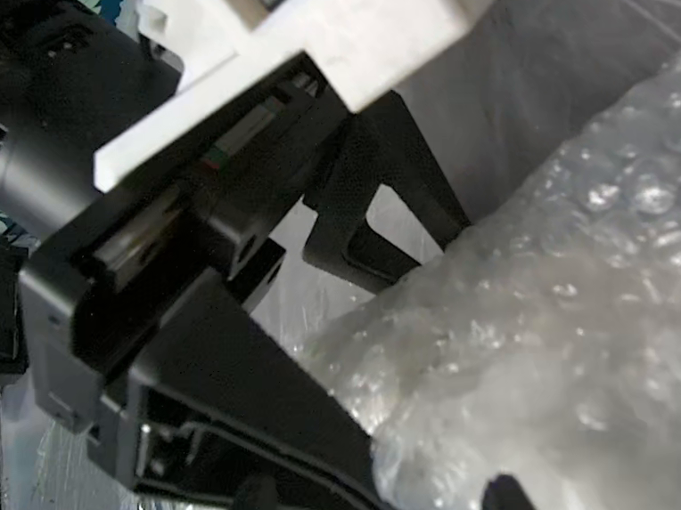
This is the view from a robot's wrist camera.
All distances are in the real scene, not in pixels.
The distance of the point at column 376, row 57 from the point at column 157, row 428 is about 3.2 inches.
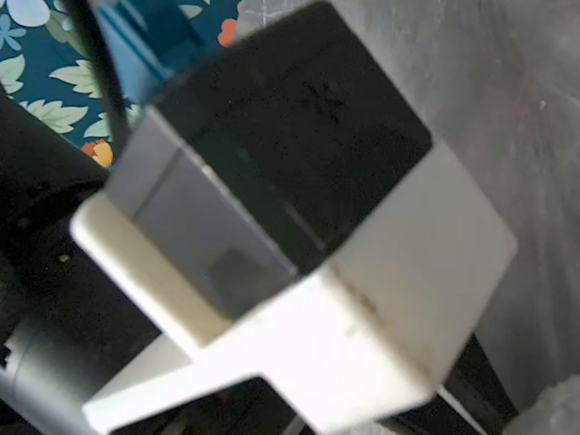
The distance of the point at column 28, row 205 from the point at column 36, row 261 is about 0.6 inches.
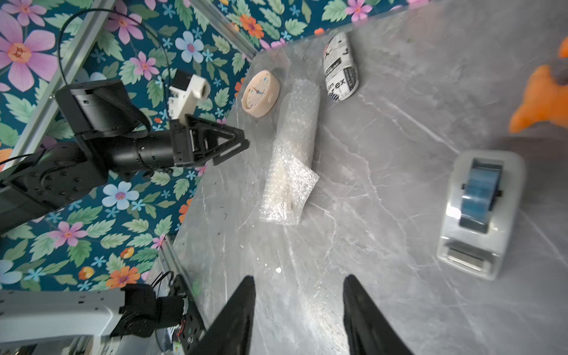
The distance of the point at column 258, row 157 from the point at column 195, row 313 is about 15.4 inches.
